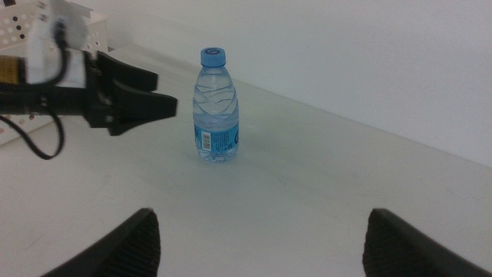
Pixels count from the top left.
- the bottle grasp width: 6.1 centimeters
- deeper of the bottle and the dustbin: The dustbin
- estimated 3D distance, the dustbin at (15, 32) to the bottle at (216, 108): 45.3 centimeters
